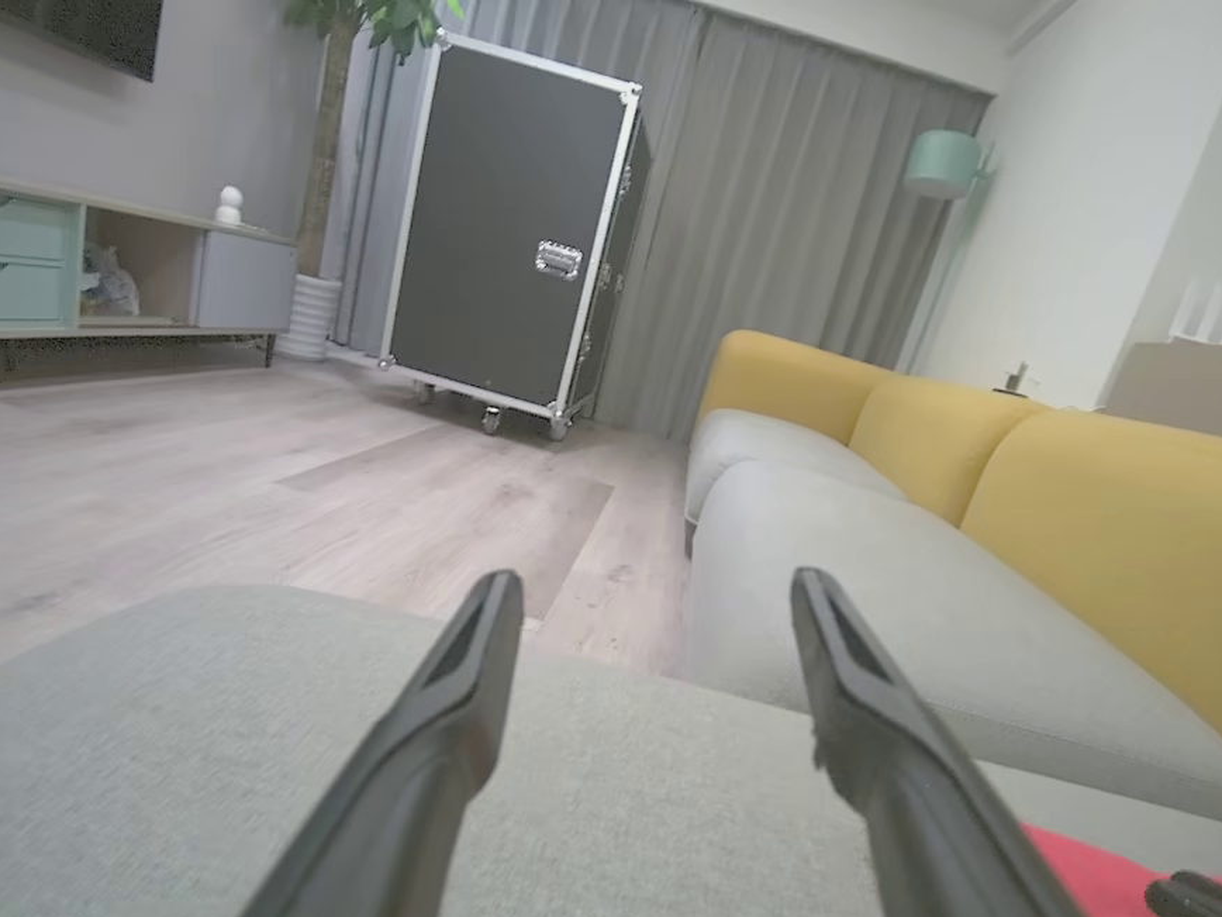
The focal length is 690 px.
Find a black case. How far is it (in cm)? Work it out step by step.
Pixel: (510, 227)
Opposite edges: (475, 399), (554, 62)
Span in pixels = sqrt((554 - 475)^2 + (399 - 62)^2) = 346 px
True span ≈ 117.8 cm
Distance from the camera = focal length * true span / span in pixels = 690 * 117.8 / 346 = 234.9 cm
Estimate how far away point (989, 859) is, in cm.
6.1
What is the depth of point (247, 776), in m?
0.28
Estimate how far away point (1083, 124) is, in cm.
225.0
